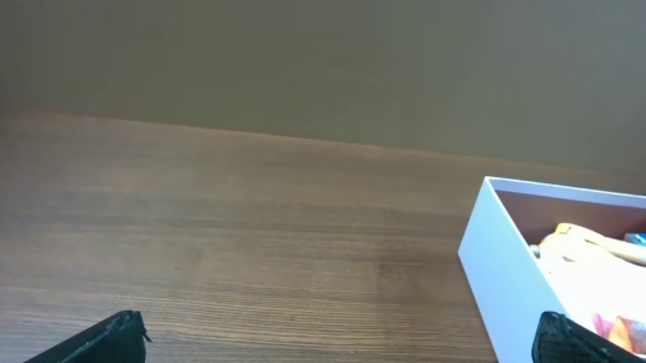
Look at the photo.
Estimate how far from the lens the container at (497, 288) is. Maybe 30.5 centimeters.
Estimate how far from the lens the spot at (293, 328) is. Maybe 30.7 centimeters.
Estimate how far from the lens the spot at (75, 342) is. Maybe 7.7 centimeters.
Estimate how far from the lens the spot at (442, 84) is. Maybe 57.8 centimeters.
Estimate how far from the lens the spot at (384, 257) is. Maybe 39.1 centimeters.
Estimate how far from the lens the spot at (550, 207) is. Maybe 37.4 centimeters.
